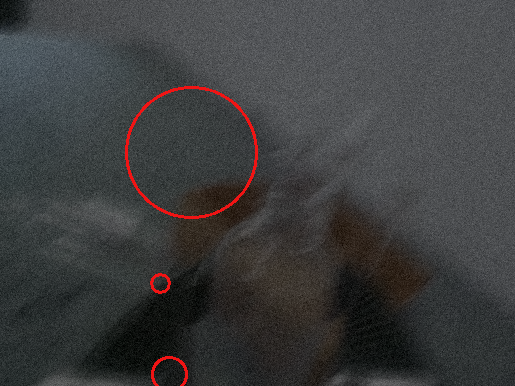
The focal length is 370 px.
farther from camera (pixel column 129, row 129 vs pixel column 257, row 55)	Pixel column 257, row 55
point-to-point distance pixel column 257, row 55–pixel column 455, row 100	30.3 centimeters
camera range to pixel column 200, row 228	27.1 centimeters
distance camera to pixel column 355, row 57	48.8 centimeters
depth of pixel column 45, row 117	39.5 centimeters
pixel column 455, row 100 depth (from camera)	42.0 centimeters
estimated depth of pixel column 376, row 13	46.1 centimeters
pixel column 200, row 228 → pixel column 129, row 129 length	22.5 centimeters
